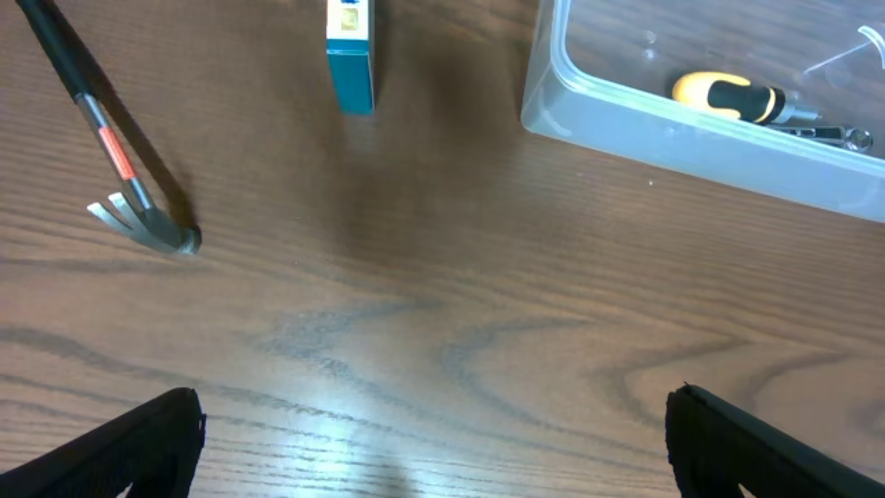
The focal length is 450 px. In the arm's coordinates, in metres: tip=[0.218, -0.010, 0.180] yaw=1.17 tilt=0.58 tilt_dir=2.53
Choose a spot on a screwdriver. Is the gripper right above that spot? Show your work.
Screwdriver: pixel (723, 94)
Spot straight below the gripper: (401, 336)
Error right in the picture: about 0.204 m
Error up in the picture: about 0.158 m
Picture right, in the arm's axes = (cos(yaw), sin(yaw)) = (cos(1.17), sin(1.17)) = (0.390, 0.921)
Picture up, in the arm's axes = (-sin(yaw), cos(yaw)) = (-0.921, 0.390)
Move = error right * picture right + error up * picture up = 0.204 * (0.390, 0.921) + 0.158 * (-0.921, 0.390) = (-0.066, 0.250) m
New position = tip + move = (0.218, -0.010) + (-0.066, 0.250) = (0.152, 0.240) m
Length of the move = sqrt((-0.066)^2 + 0.250^2) = 0.259 m
Lined up (within 0.02 m)? 0.259 >= 0.02, so no
